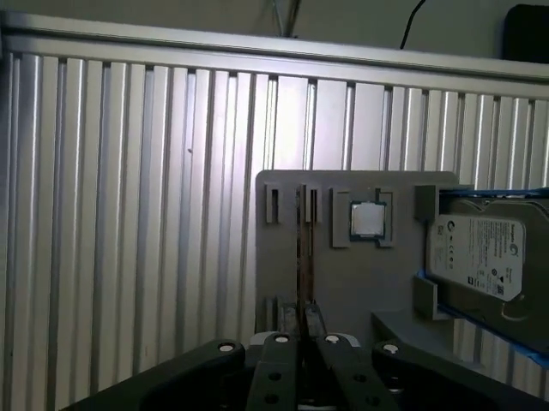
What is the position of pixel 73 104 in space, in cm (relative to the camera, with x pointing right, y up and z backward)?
(-19.0, 9.9, -31.6)

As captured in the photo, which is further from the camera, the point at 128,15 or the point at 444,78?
the point at 128,15

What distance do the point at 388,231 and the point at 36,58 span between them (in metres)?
0.369

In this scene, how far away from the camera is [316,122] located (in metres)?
0.337

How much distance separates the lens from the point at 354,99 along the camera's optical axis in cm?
34.0

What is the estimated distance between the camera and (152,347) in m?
0.332

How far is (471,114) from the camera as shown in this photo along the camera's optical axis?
0.351m

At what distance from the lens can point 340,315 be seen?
1.110 ft

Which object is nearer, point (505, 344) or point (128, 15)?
point (505, 344)

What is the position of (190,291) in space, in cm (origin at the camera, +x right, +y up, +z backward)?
(-8.3, -8.1, -33.3)

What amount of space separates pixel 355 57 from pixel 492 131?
0.168 metres

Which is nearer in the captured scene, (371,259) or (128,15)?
(371,259)

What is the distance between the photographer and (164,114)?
32.4 cm

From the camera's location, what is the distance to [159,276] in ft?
1.082

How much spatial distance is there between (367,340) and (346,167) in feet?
0.580

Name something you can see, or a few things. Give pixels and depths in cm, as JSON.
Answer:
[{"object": "gray holder", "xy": [343, 287], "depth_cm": 33.7}, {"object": "ram", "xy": [302, 248], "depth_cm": 33.1}, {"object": "hard drive", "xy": [480, 248], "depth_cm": 26.5}, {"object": "processor chip", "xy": [368, 219], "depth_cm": 32.5}]

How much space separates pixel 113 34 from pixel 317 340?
329 mm

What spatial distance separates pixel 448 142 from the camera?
1.147 feet
